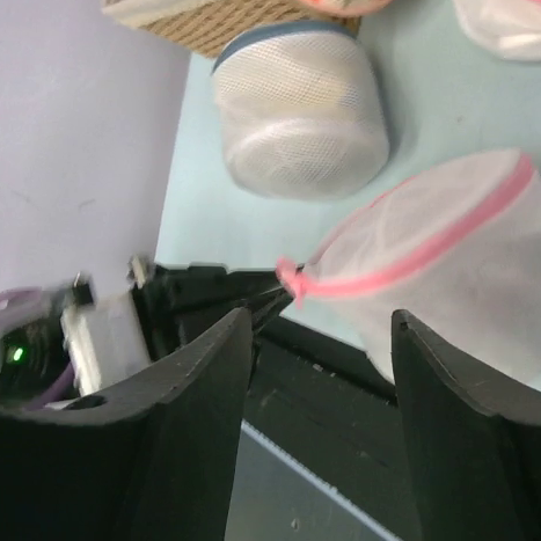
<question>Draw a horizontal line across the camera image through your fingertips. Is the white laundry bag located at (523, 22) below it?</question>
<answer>No.</answer>
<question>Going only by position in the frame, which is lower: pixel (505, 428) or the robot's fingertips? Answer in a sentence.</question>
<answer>In the frame, pixel (505, 428) appears lower than the robot's fingertips.</answer>
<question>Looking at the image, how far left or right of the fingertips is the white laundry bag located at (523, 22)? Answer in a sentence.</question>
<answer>The side offset from the fingertips to the white laundry bag located at (523, 22) works out to 15.4 cm right.</answer>
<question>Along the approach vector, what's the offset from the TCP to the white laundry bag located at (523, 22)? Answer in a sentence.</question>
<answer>Measured along the approach axis, the fingertips are short of the white laundry bag located at (523, 22) by 28.1 cm.</answer>
